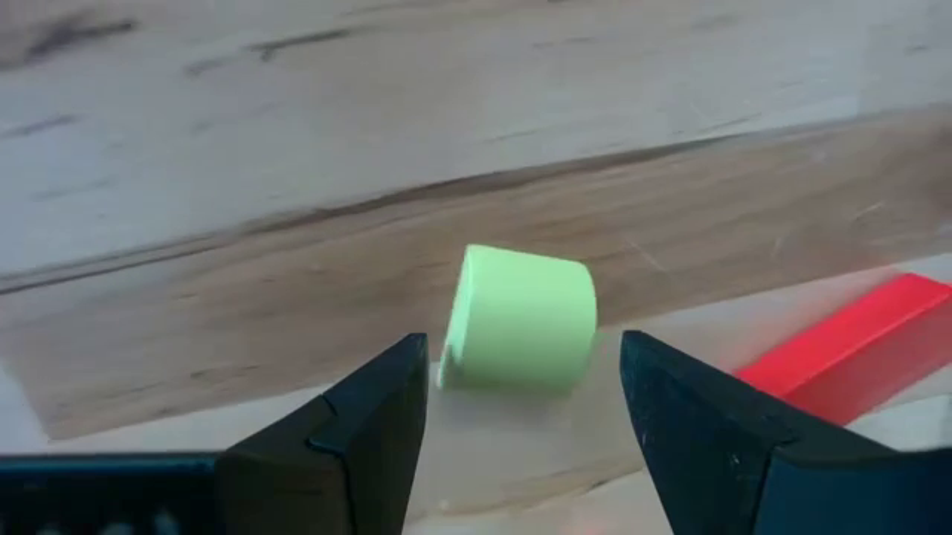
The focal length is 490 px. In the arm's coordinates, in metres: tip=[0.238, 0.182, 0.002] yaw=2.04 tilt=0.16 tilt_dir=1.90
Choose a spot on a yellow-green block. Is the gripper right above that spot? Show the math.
Yellow-green block: pixel (519, 321)
Going straight down, the gripper lands at: (530, 351)
Gap right in the image ≈ -0.003 m
Gap up in the image ≈ 0.008 m
Image right, in the arm's axes = (cos(yaw), sin(yaw)) = (cos(2.04), sin(2.04)) = (-0.452, 0.892)
Image up, in the arm's axes = (-sin(yaw), cos(yaw)) = (-0.892, -0.452)
Move = gap right × image right + gap up × image up = -0.003 × (-0.452, 0.892) + 0.008 × (-0.892, -0.452) = (-0.006, -0.006) m
New position = tip + move = (0.238, 0.182) + (-0.006, -0.006) = (0.232, 0.176) m
Distance to move = √((-0.006)² + (-0.006)²) = 0.008 m
Lined up (within 0.02 m)? 0.008 < 0.02, so yes
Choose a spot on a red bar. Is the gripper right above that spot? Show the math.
Red bar: pixel (833, 349)
Going straight down, the gripper lands at: (530, 351)
Gap right in the image ≈ 0.092 m
Gap up in the image ≈ -0.014 m
Image right, in the arm's axes = (cos(yaw), sin(yaw)) = (cos(2.04), sin(2.04)) = (-0.452, 0.892)
Image up, in the arm's axes = (-sin(yaw), cos(yaw)) = (-0.892, -0.452)
Move = gap right × image right + gap up × image up = 0.092 × (-0.452, 0.892) + (-0.014) × (-0.892, -0.452) = (-0.029, 0.088) m
New position = tip + move = (0.238, 0.182) + (-0.029, 0.088) = (0.209, 0.270) m
Distance to move = √((-0.029)² + 0.088²) = 0.093 m
Lined up (within 0.02 m)? 0.093 ≥ 0.02, so no
